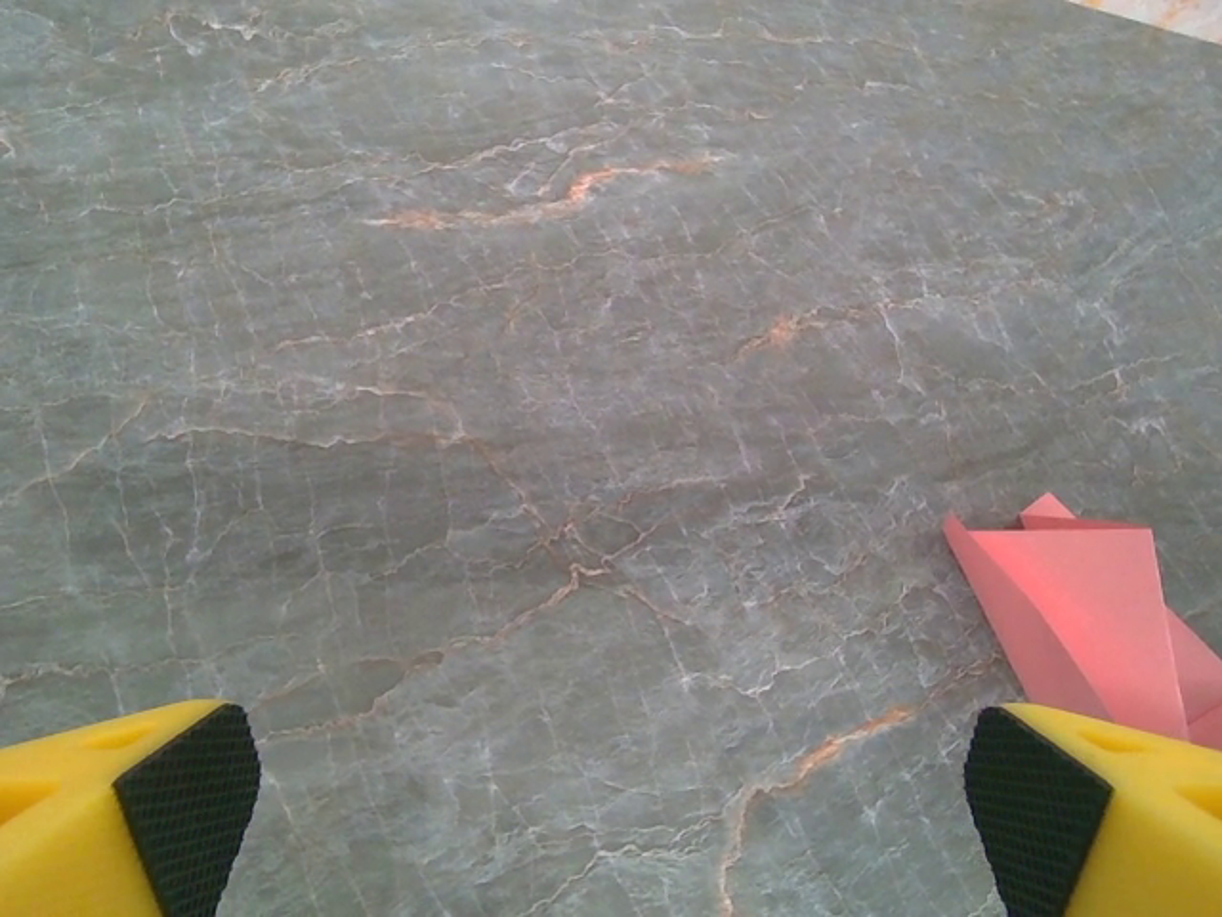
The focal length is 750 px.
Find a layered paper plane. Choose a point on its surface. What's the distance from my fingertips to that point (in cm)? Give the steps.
Where the fingertips would meet: at (611, 738), depth: about 9.4 cm
Layered paper plane: at (1066, 587), depth: about 30.0 cm
Forward = object depth - fingertip depth = 30.0 - 9.4 = 20.6 cm
Right of the fingertips: about 18.6 cm
Down from the fingertips: about 1.6 cm
Straight-line distance = sqrt(forward^2 + right^2 + down^2) = sqrt(20.6^2 + 18.6^2 + 1.6^2) = 27.8 cm
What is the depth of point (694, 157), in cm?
37.6
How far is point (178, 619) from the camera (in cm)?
22.8
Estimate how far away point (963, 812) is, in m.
0.268
